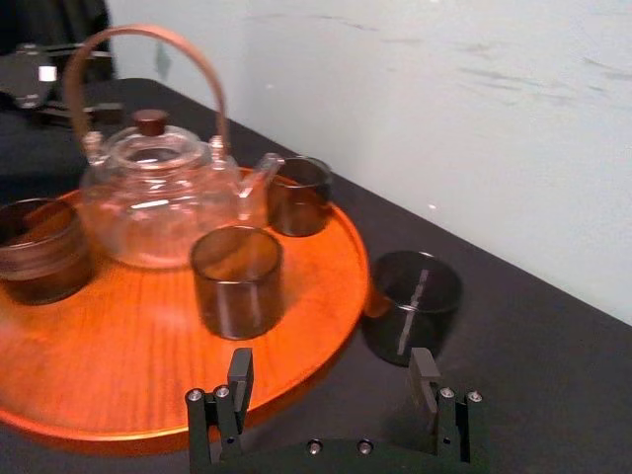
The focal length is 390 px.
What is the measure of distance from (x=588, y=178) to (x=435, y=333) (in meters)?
0.199

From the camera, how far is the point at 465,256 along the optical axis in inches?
15.76

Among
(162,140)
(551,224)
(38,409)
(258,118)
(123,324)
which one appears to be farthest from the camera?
(258,118)

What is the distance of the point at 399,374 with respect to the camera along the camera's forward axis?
0.914ft

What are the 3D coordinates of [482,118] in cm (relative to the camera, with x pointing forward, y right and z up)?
(36.9, 15.7, 11.9)

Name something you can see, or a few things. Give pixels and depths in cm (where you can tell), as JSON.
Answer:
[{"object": "glass teapot", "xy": [159, 193]}, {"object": "round wooden tray", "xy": [149, 375], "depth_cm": 26.0}]

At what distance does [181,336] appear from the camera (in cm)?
28.9

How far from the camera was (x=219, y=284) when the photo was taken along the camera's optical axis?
0.254 meters

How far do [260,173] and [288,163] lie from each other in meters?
0.065

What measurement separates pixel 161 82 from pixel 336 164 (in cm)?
53.5

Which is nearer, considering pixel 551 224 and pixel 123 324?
pixel 123 324

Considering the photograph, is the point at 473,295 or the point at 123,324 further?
the point at 473,295

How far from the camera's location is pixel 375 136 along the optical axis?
0.471 m

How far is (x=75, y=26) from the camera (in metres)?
0.896

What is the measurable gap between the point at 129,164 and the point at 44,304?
0.129 metres

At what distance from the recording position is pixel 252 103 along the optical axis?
2.061 ft

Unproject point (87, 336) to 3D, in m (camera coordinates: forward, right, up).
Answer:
(0.283, -0.169, -0.069)

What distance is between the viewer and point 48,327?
11.27 inches
